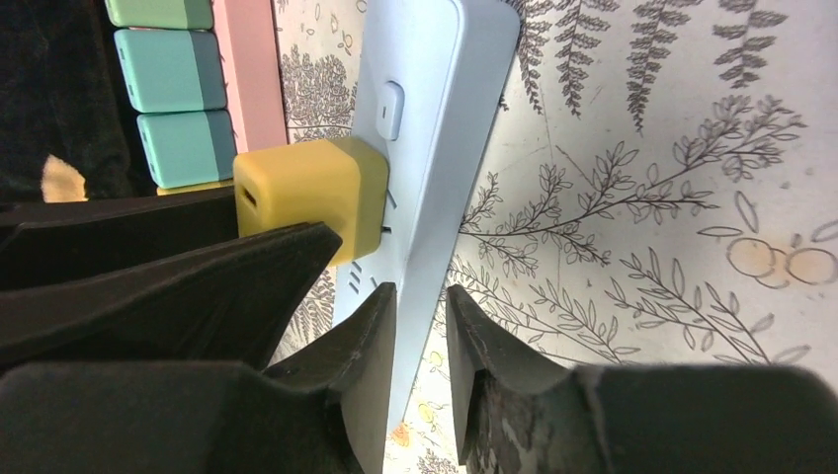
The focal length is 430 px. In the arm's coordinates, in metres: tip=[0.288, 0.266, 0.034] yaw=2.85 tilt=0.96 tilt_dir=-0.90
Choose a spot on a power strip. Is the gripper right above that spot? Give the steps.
Power strip: pixel (435, 118)
Going straight down, the gripper lands at: (479, 269)
Offset right in the image: about 0.006 m, after correcting for the viewing angle (in raw pixels, the point is left of the landing spot)
Offset up in the image: about 0.060 m
Image right, in the arm's axes = (cos(yaw), sin(yaw)) = (cos(2.85), sin(2.85)) = (-0.958, 0.287)
Image up, in the arm's axes = (-sin(yaw), cos(yaw)) = (-0.287, -0.958)
Move = offset right * image right + offset up * image up = 0.006 * (-0.958, 0.287) + 0.060 * (-0.287, -0.958) = (-0.023, -0.056) m
Target = tip + move = (0.288, 0.266) + (-0.023, -0.056) = (0.265, 0.210) m
Length of the move = sqrt((-0.023)^2 + (-0.056)^2) = 0.061 m
Lined up (within 0.02 m)? 0.061 >= 0.02, so no
